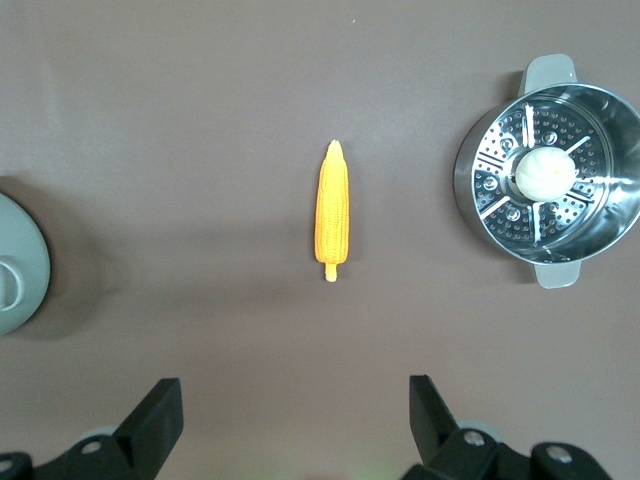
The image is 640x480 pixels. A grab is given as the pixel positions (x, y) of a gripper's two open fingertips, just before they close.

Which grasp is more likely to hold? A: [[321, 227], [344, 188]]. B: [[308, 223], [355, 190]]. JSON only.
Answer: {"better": "B", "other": "too_narrow"}

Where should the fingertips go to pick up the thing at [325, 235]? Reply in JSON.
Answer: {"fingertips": [[310, 211], [355, 211]]}

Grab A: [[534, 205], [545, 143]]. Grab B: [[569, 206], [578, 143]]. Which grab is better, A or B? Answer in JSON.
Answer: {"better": "A", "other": "slips"}

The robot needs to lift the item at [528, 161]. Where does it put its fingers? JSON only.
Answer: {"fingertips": [[538, 206], [544, 143]]}

